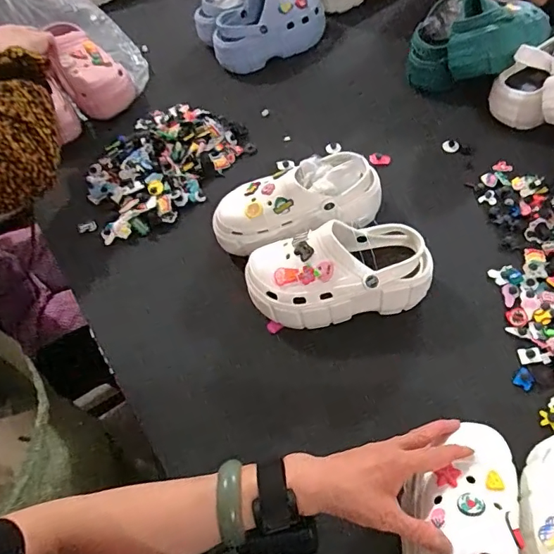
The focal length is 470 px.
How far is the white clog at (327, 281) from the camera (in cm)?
61.8
